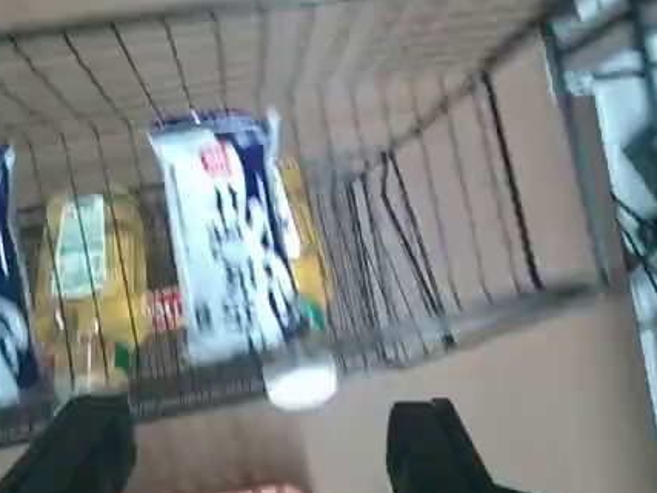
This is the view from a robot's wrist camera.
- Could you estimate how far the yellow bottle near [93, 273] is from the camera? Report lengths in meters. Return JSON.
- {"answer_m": 0.345}
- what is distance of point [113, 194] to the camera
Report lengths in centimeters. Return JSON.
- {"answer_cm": 39.8}
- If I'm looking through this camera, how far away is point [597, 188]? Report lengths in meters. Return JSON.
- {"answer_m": 0.638}
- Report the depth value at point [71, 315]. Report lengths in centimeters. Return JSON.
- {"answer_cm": 33.1}
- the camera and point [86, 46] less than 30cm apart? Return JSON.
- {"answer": false}
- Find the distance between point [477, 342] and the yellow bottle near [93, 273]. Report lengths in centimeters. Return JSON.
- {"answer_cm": 39.9}
